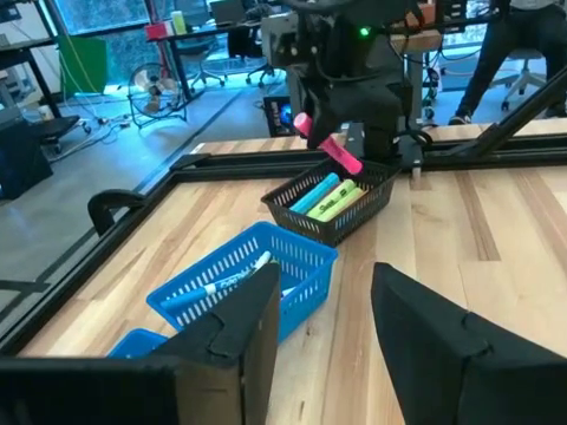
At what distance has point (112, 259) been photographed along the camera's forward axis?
20.77 inches

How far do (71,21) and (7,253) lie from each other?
3597mm

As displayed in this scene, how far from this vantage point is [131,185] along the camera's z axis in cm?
293.5

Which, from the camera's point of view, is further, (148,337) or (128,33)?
(128,33)

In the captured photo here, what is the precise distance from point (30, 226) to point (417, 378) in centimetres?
310.0

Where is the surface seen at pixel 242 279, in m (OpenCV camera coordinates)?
(-0.043, 0.072, 0.412)

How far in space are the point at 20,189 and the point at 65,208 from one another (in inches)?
29.13

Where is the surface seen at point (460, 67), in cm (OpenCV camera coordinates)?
(156.0, -127.7, 333.2)

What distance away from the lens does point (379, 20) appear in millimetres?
328

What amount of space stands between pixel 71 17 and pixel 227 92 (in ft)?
6.723

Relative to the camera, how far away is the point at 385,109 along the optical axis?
0.350 m

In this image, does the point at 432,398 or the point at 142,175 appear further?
the point at 142,175

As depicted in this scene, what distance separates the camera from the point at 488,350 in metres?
0.059

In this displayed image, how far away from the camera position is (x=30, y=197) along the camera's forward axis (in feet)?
10.078

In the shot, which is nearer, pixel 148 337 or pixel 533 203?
pixel 148 337

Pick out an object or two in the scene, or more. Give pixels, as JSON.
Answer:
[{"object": "black tray", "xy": [333, 202]}, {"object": "pink marker", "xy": [334, 150]}]

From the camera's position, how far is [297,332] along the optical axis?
36.3 cm

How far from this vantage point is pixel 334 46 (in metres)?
0.348
